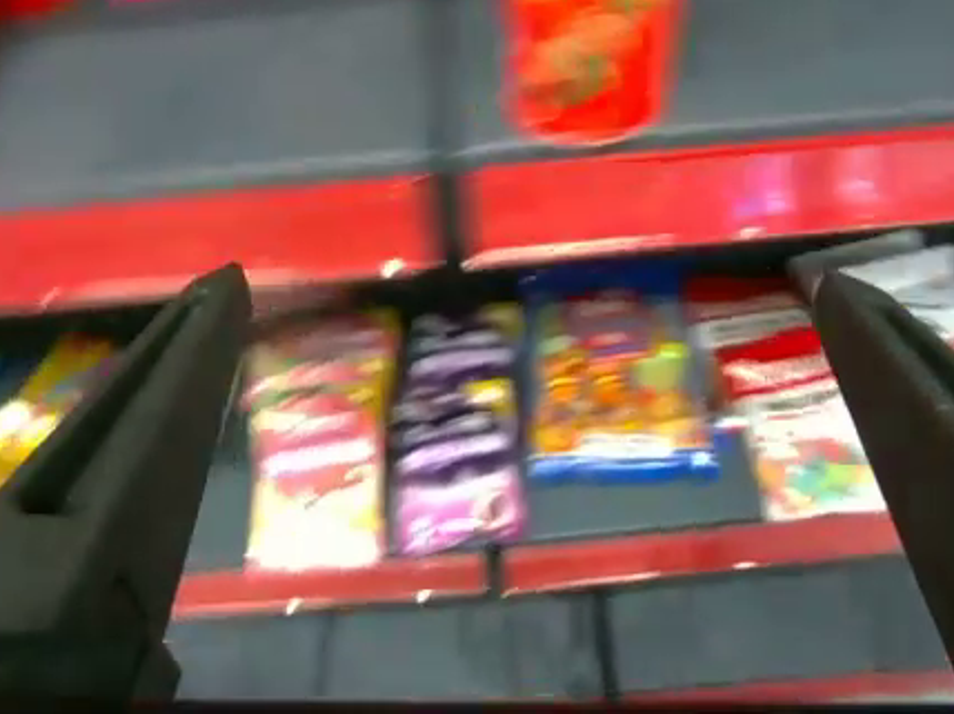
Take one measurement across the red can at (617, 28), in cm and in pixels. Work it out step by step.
True size ≈ 6.1 cm
Edges: (512, 28), (677, 28)
Size in pixels = 677 − 512 = 165 px
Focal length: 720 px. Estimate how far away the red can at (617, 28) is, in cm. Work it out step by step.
Depth = focal length × true size ÷ size in pixels = 720 × 6.1 ÷ 165 = 26.6 cm
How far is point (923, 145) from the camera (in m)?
0.283
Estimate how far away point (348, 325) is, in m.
0.751
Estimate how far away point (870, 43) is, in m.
0.316
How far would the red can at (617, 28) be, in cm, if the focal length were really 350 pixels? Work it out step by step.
Depth = focal length × true size ÷ size in pixels = 350 × 6.1 ÷ 165 = 12.9 cm
